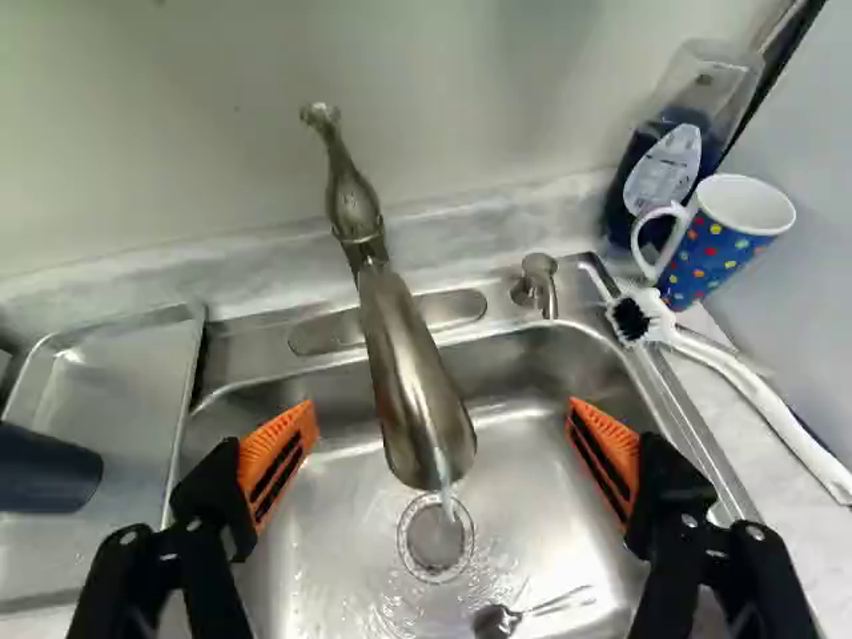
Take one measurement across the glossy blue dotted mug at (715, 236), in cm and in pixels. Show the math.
Real span ≈ 8.7 cm
Edges: (689, 200), (739, 268)
Apparent span = √((739 − 689)² + (268 − 200)²) = 84 px
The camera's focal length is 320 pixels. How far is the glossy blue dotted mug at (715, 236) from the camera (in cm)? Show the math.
Depth = focal length × real span ÷ apparent span = 320 × 8.7 ÷ 84 = 33.1 cm
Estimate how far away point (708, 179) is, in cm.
32.6
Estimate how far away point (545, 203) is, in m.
0.42
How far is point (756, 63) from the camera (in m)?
0.26
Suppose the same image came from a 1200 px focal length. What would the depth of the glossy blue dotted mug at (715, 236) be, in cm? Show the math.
Depth = focal length × real span ÷ apparent span = 1200 × 8.7 ÷ 84 = 124.3 cm
